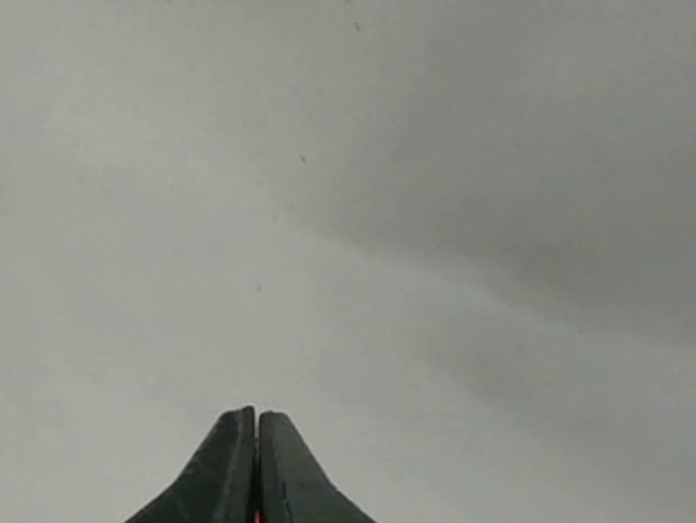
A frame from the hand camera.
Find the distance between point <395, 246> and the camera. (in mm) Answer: 172 millimeters
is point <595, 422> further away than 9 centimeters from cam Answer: yes
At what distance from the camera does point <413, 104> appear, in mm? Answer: 152 millimeters
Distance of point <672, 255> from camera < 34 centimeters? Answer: yes
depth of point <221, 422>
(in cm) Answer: 13.5 centimeters
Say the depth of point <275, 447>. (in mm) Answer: 121 millimeters
